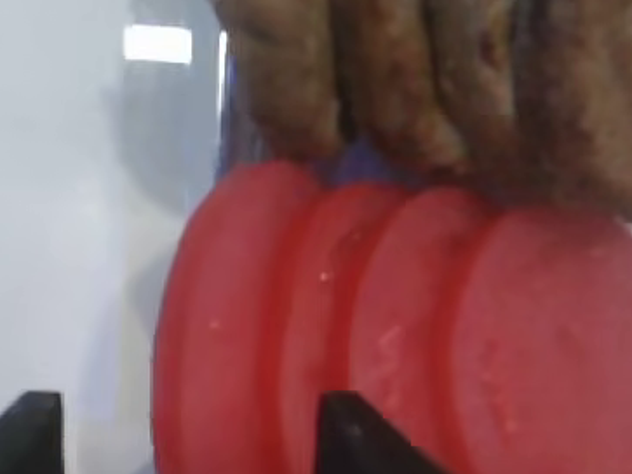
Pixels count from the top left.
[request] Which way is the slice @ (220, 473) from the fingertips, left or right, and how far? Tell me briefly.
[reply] I'd say 0.2 in to the right.
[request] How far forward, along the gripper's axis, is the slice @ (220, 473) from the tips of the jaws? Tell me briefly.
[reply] Looks like 1.2 in.
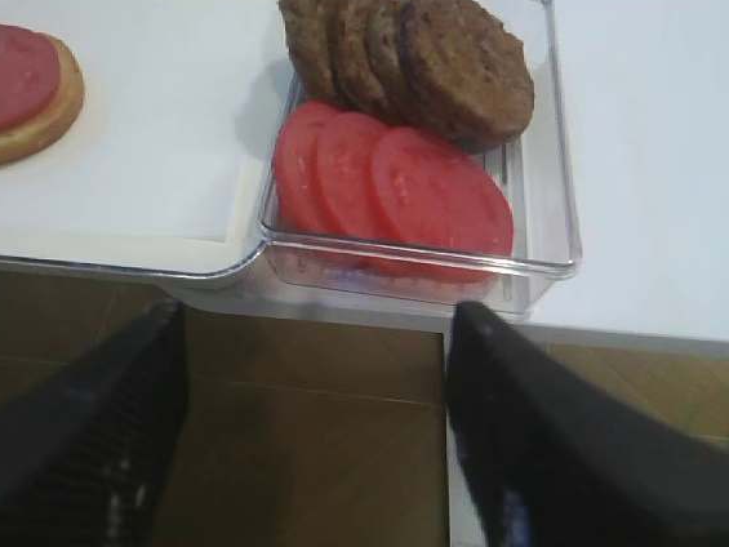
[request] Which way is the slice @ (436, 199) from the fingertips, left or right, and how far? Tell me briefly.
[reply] I'd say 2.2 in to the right.
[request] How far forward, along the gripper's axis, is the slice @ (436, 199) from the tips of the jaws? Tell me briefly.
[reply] Looks like 6.8 in.
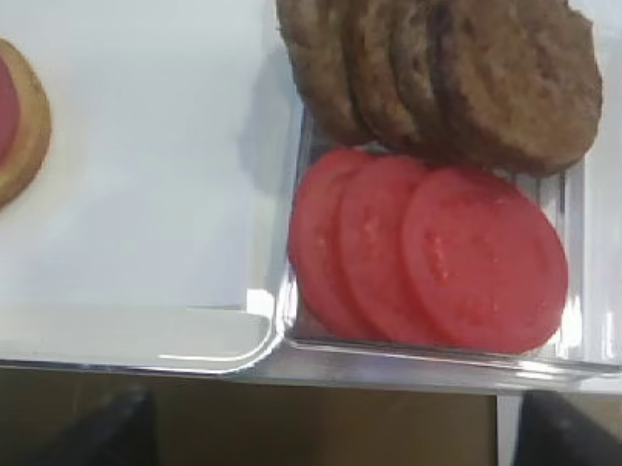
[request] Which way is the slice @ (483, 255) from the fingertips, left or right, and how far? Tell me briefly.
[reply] I'd say 2.4 in to the right.
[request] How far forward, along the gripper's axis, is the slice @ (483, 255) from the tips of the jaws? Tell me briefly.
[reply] Looks like 7.4 in.
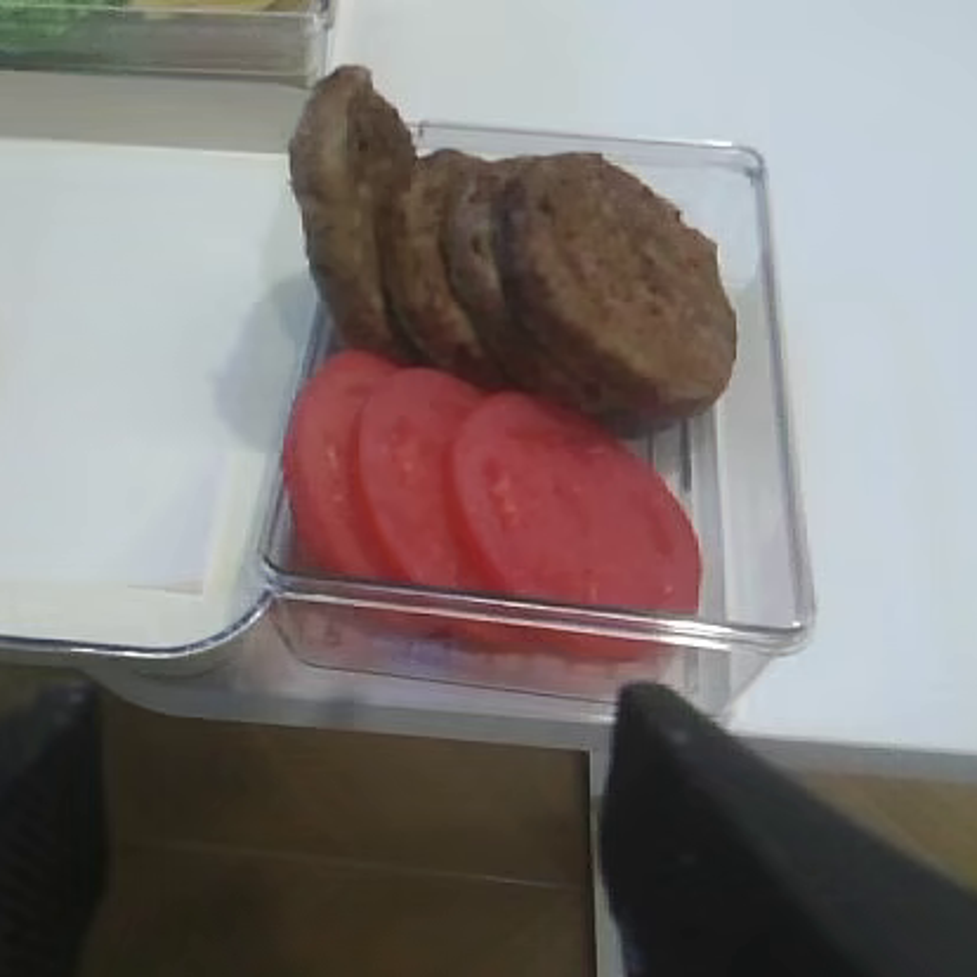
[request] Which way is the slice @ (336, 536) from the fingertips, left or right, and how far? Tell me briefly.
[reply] I'd say 0.2 in to the left.
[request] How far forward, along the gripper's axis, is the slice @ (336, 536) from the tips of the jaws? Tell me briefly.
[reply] Looks like 6.2 in.
